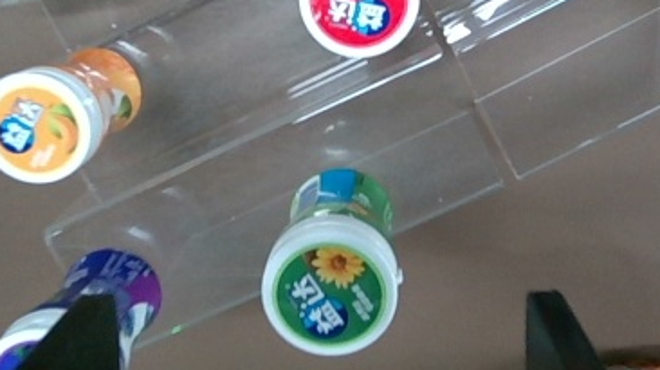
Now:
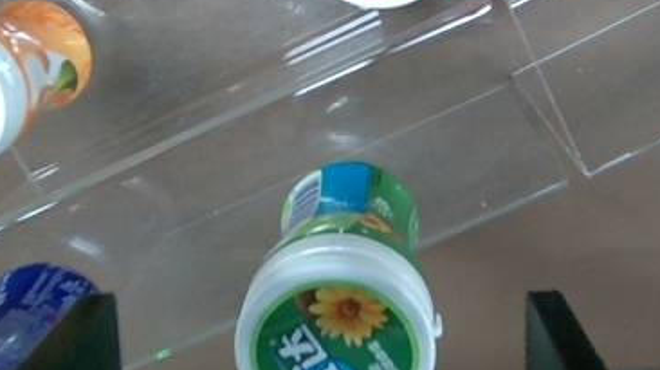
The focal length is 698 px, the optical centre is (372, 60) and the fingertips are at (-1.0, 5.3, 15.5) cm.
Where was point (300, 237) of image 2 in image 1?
[304, 217]
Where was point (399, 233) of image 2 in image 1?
[375, 217]
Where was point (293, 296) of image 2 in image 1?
[301, 255]
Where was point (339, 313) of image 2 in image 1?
[332, 265]
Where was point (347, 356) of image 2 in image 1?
[337, 295]
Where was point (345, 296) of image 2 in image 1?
[336, 253]
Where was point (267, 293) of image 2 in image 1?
[283, 253]
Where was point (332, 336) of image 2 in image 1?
[327, 282]
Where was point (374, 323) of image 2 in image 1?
[355, 272]
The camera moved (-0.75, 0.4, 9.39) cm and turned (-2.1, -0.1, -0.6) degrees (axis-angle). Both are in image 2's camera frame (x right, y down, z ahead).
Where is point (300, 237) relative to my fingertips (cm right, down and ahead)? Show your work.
Same point in image 1: (304, 217)
Lens distortion: small
Without the rotation = (304, 217) rotated by (2.1, 0.1, 0.6) degrees = (304, 190)
Shift in y = 190 - 237 = -47 px
Pixels from centre = 190 - 60 = 130 px
Depth = (focal length · move down - pixels from centre · move ahead) / shift = (698 · 0.4 - 130 · 9.39) / (-47) = (279.2 - 1220.7) / (-47) = -941.5 / (-47) = 20.0 cm
Right of the camera = (x - centre x) · depth / focal length = (300 - 372) · 20.0 / 698 = -2.1 cm
Down from the camera = (y - centre y) · depth / focal length = (237 - 60) · 20.0 / 698 = 5.1 cm
Offset = (right, down, depth) - fingertips = (-2.1, 5.1, 20.0) - (-1.0, 5.3, 15.5) = (-1.1, -0.2, 4.5) cm
Would the fingertips close on that exact spot? no
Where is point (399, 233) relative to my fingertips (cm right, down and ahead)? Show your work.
Same point in image 1: (375, 217)
Lens distortion: small
Without the rotation = (375, 217) rotated by (2.1, 0.1, 0.6) degrees = (375, 190)
Shift in y = 190 - 233 = -43 px
Pixels from centre = 190 - 60 = 130 px
Depth = (focal length · move down - pixels from centre · move ahead) / shift = (698 · 0.4 - 130 · 9.39) / (-43) = (279.2 - 1220.7) / (-43) = -941.5 / (-43) = 21.9 cm
Right of the camera = (x - centre x) · depth / focal length = (399 - 372) · 21.9 / 698 = 0.8 cm
Down from the camera = (y - centre y) · depth / focal length = (233 - 60) · 21.9 / 698 = 5.4 cm
Offset = (right, down, depth) - fingertips = (0.8, 5.4, 21.9) - (-1.0, 5.3, 15.5) = (1.8, 0.1, 6.4) cm
Would the fingertips close on that exact spot? no
